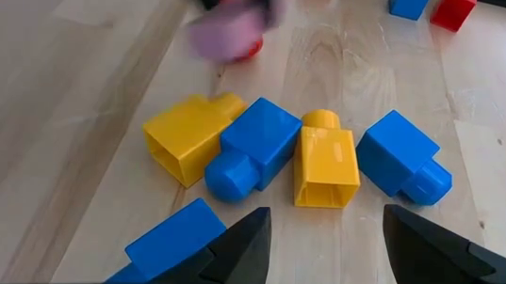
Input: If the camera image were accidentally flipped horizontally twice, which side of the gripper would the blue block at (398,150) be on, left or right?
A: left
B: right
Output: B
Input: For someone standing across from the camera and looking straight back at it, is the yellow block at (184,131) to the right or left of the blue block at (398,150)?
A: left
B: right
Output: B
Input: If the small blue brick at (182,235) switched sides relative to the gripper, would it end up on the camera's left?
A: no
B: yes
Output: A
